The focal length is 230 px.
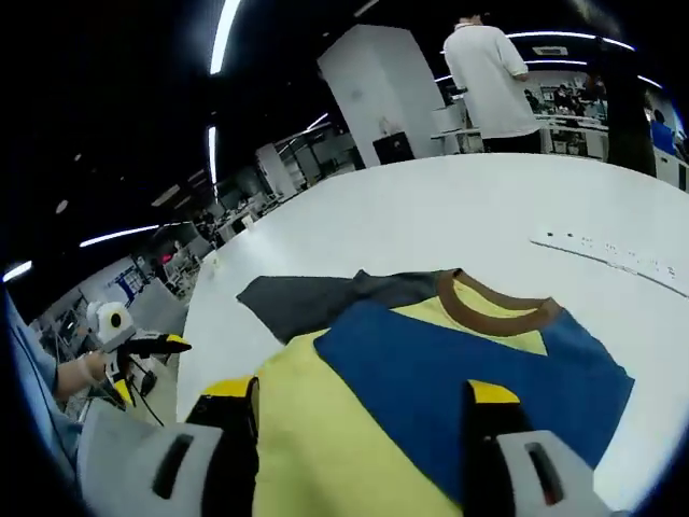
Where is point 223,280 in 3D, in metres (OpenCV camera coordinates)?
(-0.436, 0.018, 0.654)

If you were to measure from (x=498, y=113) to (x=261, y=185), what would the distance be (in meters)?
5.29

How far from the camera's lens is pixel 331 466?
131mm

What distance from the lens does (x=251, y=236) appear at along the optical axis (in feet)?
3.41

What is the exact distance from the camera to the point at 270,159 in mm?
4711

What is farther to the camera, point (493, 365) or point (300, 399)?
point (300, 399)

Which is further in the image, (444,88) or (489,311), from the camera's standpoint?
(444,88)

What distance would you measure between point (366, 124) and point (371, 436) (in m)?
3.04

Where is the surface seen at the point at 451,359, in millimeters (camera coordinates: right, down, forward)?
(81, 72, 172)

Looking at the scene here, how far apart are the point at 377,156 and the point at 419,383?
8.745 feet

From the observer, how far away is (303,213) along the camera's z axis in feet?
3.03

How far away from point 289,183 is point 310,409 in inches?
222.73

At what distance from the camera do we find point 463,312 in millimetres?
204

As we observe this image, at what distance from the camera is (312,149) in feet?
14.84

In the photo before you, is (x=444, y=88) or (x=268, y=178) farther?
(x=268, y=178)

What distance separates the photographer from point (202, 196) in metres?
4.25

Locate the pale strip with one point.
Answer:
[613,256]

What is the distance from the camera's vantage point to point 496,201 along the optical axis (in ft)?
1.21
